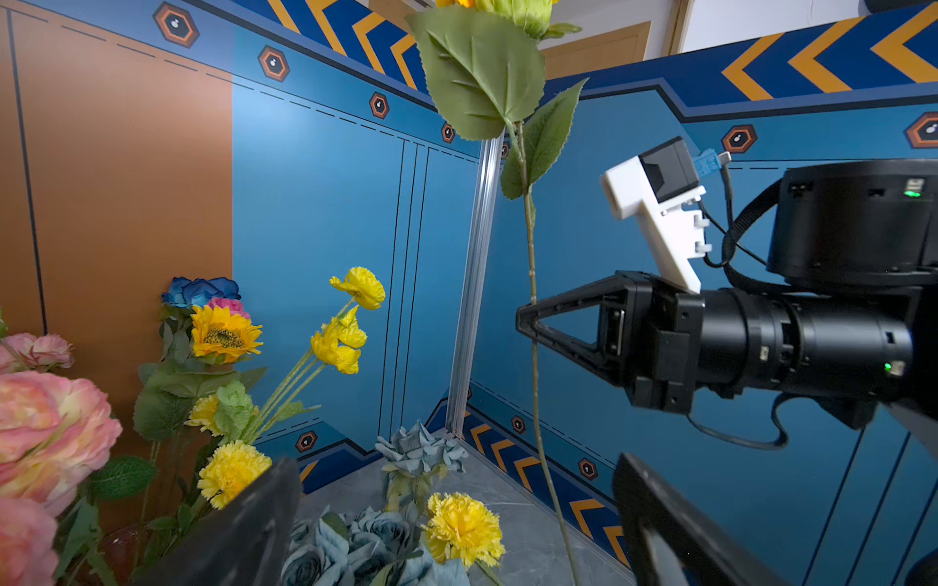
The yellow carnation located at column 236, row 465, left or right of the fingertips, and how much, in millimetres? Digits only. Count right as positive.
-219
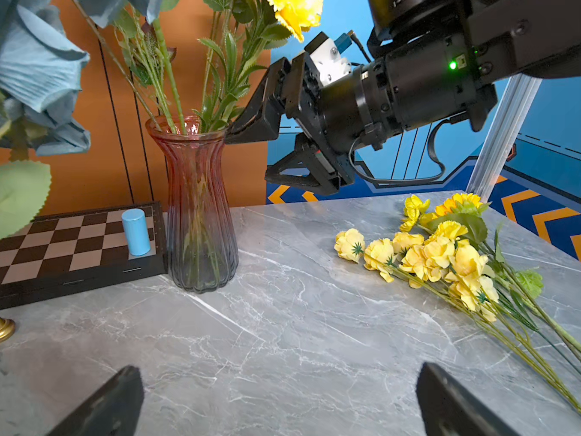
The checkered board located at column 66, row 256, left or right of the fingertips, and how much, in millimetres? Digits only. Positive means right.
-304
